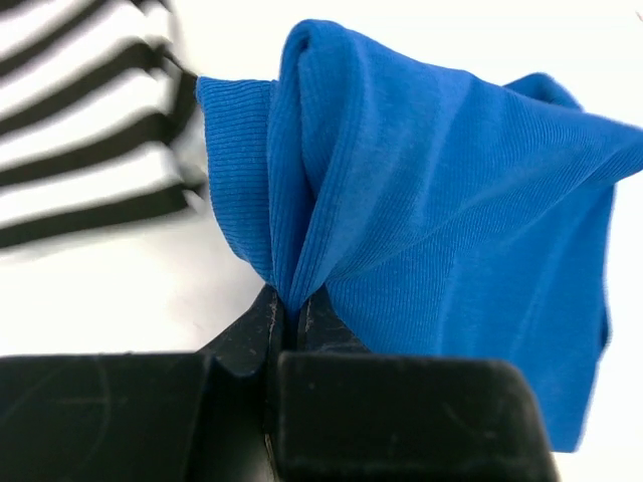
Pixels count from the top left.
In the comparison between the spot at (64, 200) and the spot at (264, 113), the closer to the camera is the spot at (264, 113).
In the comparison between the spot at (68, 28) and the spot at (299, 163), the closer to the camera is the spot at (299, 163).
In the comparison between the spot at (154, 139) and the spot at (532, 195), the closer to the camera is the spot at (532, 195).
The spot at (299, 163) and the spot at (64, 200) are 181 mm apart.
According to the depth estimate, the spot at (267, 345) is 84 mm from the camera.
